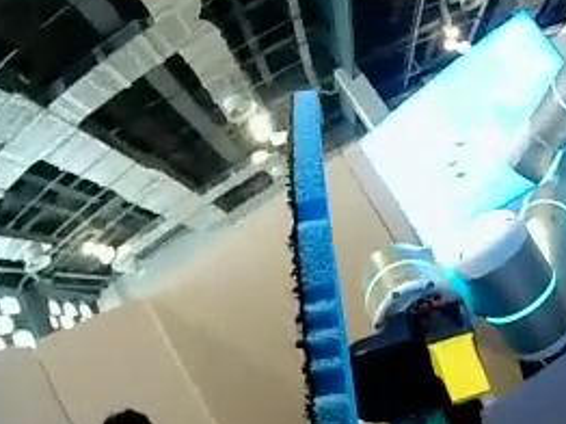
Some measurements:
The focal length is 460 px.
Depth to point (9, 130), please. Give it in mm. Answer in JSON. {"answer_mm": 4271}
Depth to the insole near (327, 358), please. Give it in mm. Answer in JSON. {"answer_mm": 76}
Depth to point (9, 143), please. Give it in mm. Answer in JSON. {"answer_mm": 4395}
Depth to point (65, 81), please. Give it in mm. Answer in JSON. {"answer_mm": 4415}
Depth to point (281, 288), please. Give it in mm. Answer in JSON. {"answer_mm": 2538}
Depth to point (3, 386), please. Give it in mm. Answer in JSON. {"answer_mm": 1844}
